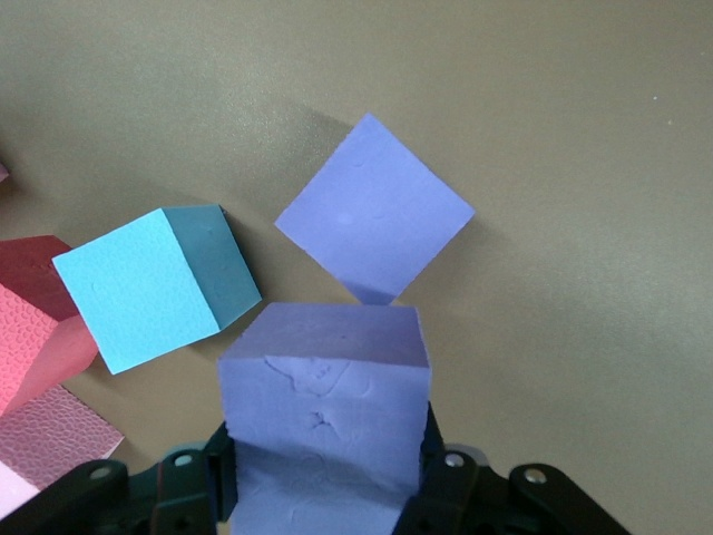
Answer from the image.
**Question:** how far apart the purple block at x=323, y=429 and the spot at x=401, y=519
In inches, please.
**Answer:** Looks like 1.7 in.

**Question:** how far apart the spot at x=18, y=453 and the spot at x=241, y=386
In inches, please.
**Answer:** Looks like 7.3 in.

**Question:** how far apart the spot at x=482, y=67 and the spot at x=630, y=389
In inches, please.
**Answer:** Looks like 7.8 in.

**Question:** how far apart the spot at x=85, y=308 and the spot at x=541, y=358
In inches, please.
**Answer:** Looks like 9.3 in.

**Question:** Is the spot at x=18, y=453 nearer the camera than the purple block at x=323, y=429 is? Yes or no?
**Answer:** No

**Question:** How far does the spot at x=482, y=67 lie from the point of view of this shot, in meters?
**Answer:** Somewhere near 0.221 m.

